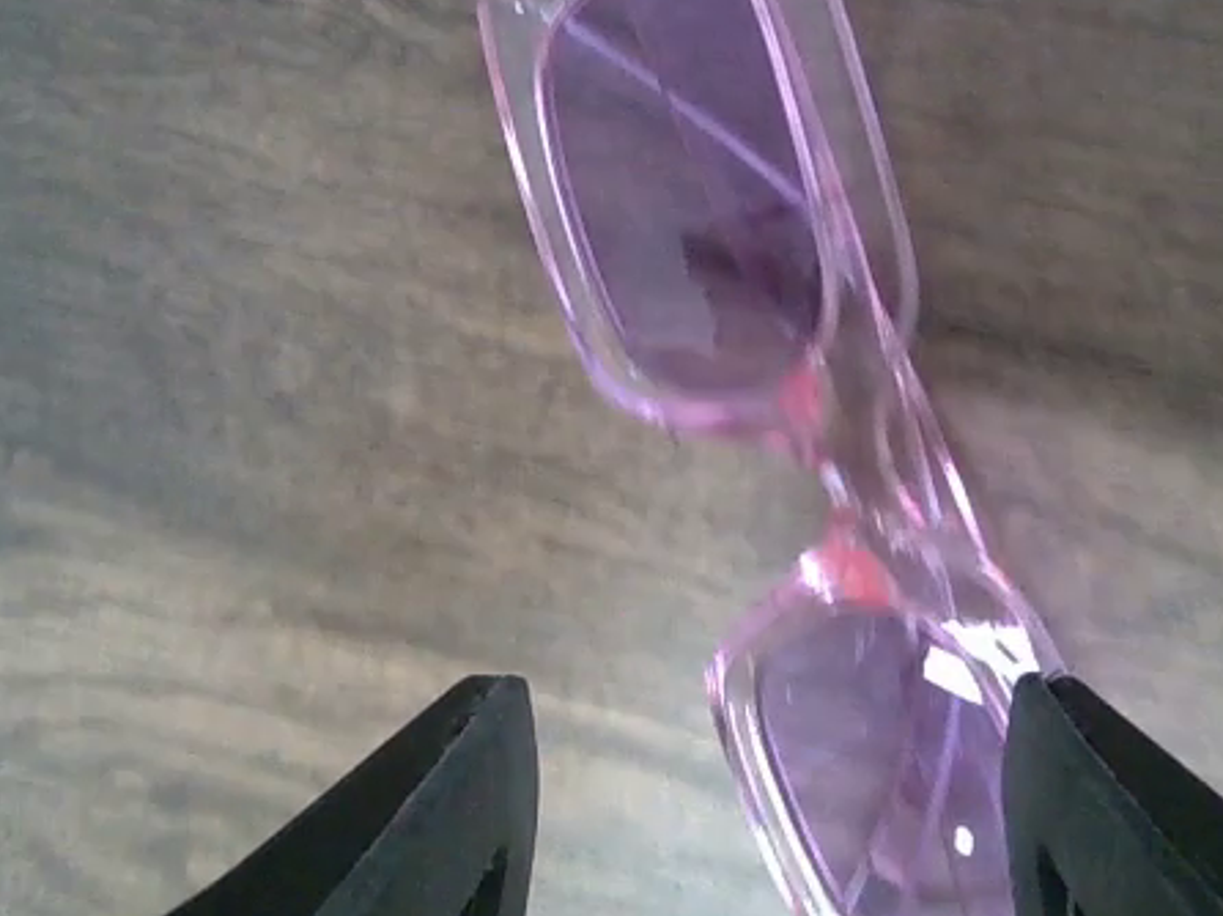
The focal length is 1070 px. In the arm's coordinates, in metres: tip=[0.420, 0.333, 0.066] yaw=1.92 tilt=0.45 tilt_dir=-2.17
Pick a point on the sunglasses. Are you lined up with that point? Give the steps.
Sunglasses: pixel (717, 231)
Spot straight below the gripper: (866, 590)
Gap right in the picture: about -0.020 m
Gap up in the picture: about 0.047 m
Picture right, in the arm's axes = (cos(yaw), sin(yaw)) = (cos(1.92), sin(1.92)) = (-0.342, 0.940)
Picture up, in the arm's axes = (-sin(yaw), cos(yaw)) = (-0.940, -0.342)
Move = gap right * picture right + gap up * picture up = -0.020 * (-0.342, 0.940) + 0.047 * (-0.940, -0.342) = (-0.037, -0.035) m
Target = tip + move = (0.420, 0.333) + (-0.037, -0.035) = (0.383, 0.298) m
Length of the move = sqrt((-0.037)^2 + (-0.035)^2) = 0.051 m
Lined up (within 0.02 m)? 0.051 >= 0.02, so no
